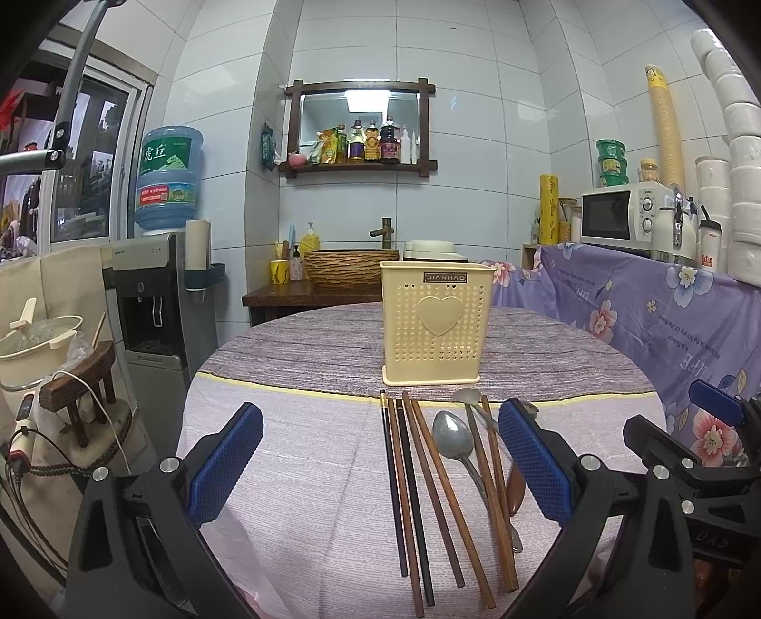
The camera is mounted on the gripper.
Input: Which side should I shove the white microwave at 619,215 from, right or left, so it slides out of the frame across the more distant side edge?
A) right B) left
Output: A
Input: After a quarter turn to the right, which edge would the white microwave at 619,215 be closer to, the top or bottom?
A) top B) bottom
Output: B
